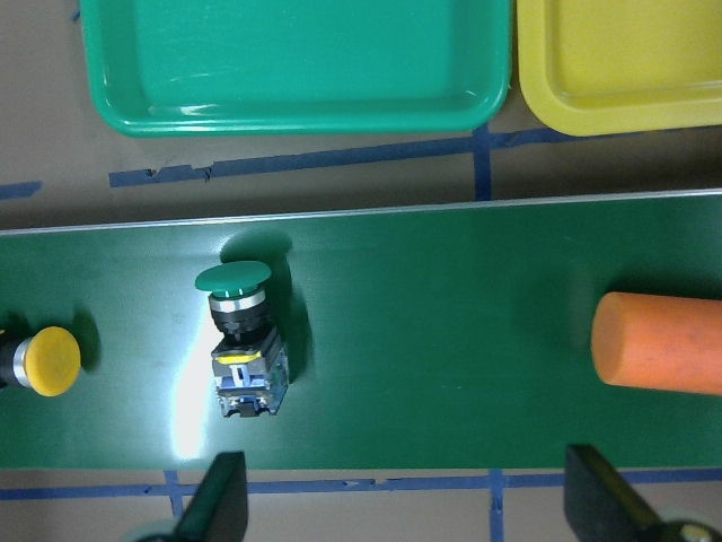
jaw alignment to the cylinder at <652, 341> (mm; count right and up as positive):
[126, 14]
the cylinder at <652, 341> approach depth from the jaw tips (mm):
92
